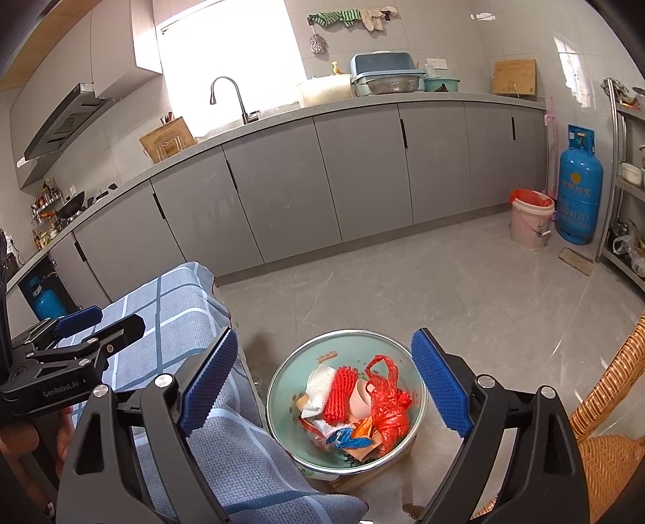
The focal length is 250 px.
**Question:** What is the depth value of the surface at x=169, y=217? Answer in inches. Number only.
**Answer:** 42.9

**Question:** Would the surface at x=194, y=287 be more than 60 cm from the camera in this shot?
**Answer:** nope

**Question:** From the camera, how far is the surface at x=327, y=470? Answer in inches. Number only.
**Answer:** 8.5

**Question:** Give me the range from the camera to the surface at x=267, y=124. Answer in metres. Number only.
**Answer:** 0.935

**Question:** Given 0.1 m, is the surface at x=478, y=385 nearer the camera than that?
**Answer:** yep

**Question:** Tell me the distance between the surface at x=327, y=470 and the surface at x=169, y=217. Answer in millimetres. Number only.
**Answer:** 1273

